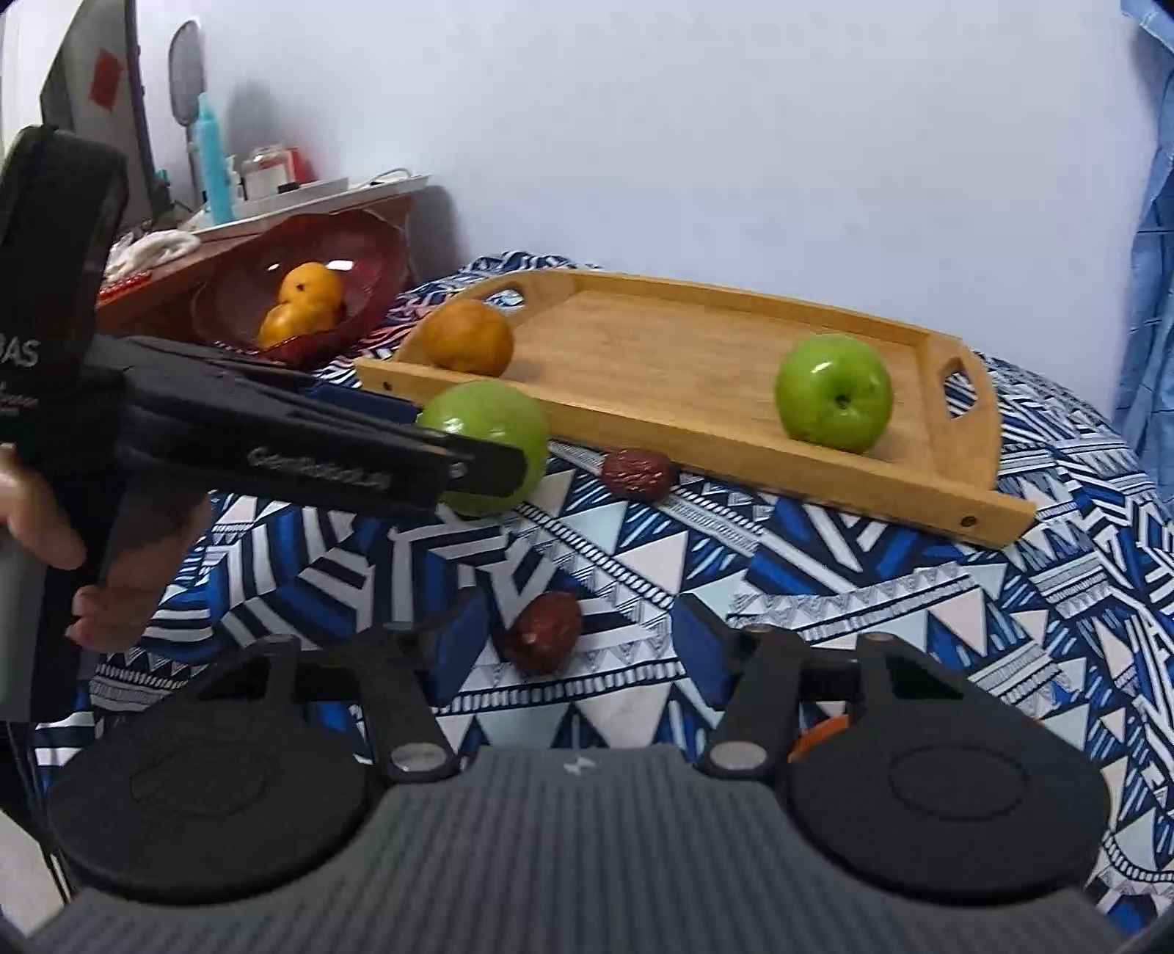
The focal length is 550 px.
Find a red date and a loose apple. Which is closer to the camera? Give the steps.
Red date: at (545, 632), depth ≈ 16.5 cm
Loose apple: at (499, 410), depth ≈ 21.3 cm
Comparison: 16.5 < 21.3
Answer: red date
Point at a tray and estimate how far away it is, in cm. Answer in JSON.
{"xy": [807, 483], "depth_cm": 22.1}
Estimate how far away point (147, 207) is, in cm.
56.4
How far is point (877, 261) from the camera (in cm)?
50.6
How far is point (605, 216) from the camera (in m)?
0.638
